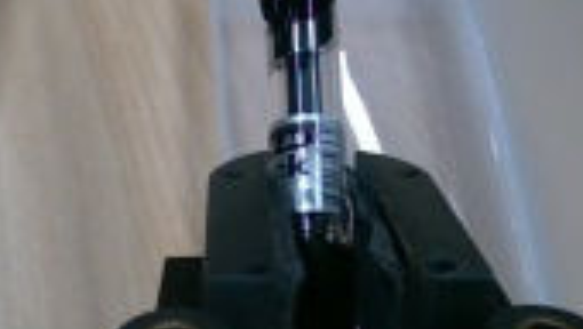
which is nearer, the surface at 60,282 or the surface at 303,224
The closer one is the surface at 303,224.
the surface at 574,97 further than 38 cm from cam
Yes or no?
No.
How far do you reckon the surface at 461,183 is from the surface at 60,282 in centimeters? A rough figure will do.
Around 11 cm, point to point.
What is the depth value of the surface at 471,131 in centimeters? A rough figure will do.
Its depth is about 22 cm.
